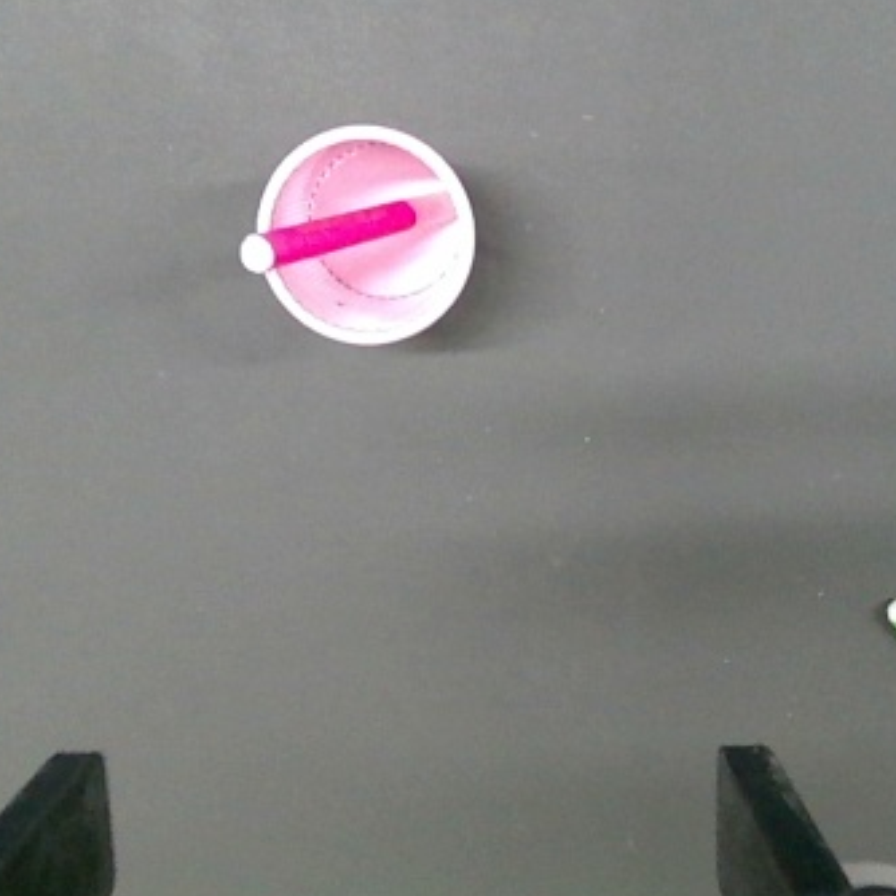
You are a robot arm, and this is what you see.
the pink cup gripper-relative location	44 mm to the left / 98 mm up / 372 mm forward
